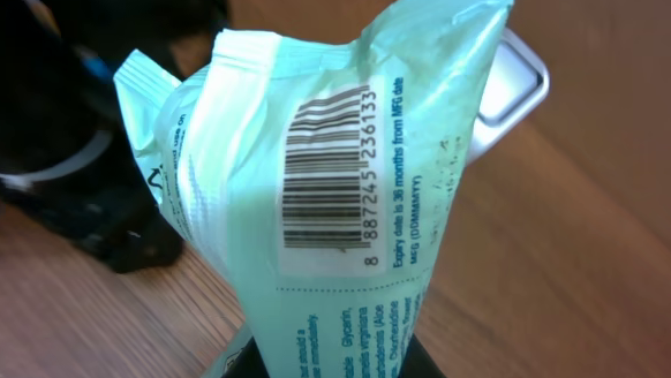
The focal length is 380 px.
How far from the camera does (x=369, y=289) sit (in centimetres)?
5.8

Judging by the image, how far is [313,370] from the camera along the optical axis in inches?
2.40

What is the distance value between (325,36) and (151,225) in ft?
1.02

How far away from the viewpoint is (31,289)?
0.27 m

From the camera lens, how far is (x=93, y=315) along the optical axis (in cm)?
27.3

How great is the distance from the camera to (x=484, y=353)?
0.34 metres

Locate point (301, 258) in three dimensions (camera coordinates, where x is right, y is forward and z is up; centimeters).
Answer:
(-0.5, 5.7, -1.1)

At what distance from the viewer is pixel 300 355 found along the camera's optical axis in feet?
0.20

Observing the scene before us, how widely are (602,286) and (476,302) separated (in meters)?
0.16

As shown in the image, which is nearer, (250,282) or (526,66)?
(250,282)

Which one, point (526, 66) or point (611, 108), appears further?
point (611, 108)

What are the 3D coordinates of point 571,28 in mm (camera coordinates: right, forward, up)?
(281, 441, 191)

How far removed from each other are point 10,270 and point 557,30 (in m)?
0.58

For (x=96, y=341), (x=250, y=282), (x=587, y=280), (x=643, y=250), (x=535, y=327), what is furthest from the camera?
(x=643, y=250)

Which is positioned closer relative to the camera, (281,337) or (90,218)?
(281,337)

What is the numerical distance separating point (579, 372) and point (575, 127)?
0.28 m

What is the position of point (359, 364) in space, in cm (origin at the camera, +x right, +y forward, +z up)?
(0.4, 6.0, -2.9)

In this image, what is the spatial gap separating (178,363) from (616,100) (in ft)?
1.80

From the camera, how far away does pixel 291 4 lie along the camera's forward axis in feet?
1.44

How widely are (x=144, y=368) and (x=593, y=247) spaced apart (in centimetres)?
46.0

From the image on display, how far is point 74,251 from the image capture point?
285 mm

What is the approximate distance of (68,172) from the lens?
176 millimetres

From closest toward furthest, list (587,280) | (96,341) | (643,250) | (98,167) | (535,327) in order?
(98,167) < (96,341) < (535,327) < (587,280) < (643,250)
